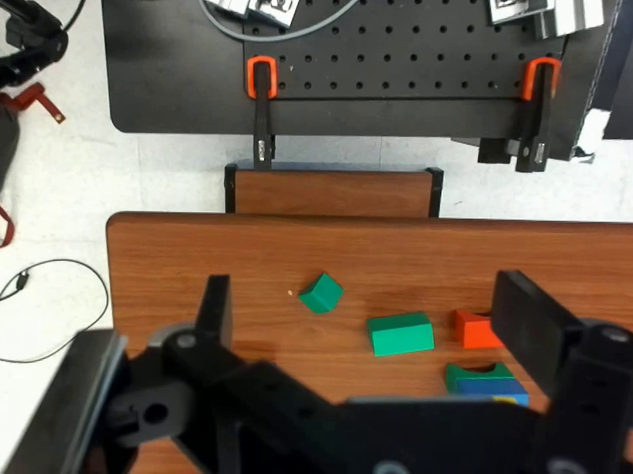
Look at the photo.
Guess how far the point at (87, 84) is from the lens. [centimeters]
122.0 centimeters
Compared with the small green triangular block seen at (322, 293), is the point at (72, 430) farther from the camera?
no
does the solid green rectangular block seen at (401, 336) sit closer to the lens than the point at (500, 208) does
yes
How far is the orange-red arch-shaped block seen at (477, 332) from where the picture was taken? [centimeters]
50.1 centimeters
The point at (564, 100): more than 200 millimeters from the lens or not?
yes
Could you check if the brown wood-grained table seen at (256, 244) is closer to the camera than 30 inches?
yes
